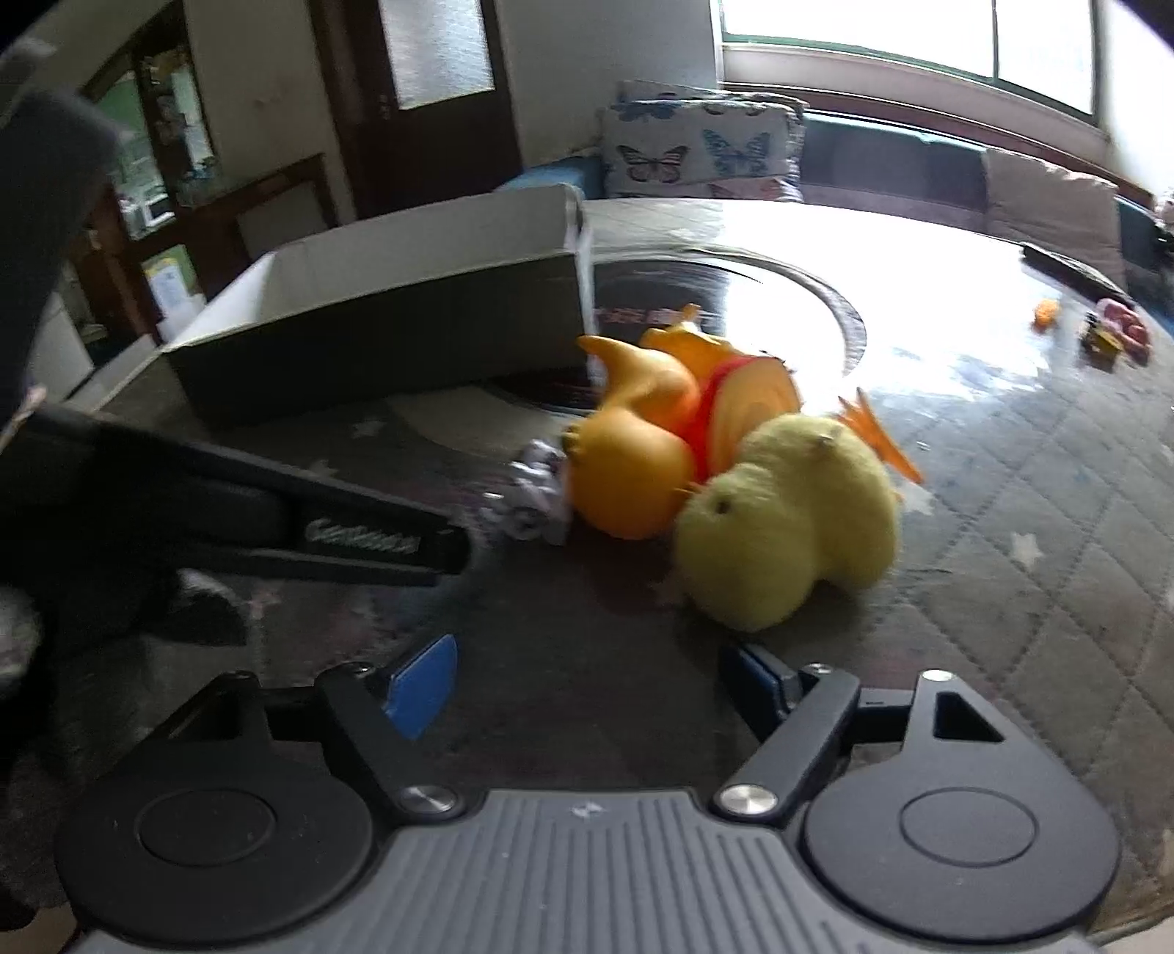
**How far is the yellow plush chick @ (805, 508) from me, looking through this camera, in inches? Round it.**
6 in

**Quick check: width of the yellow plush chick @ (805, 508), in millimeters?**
51 mm

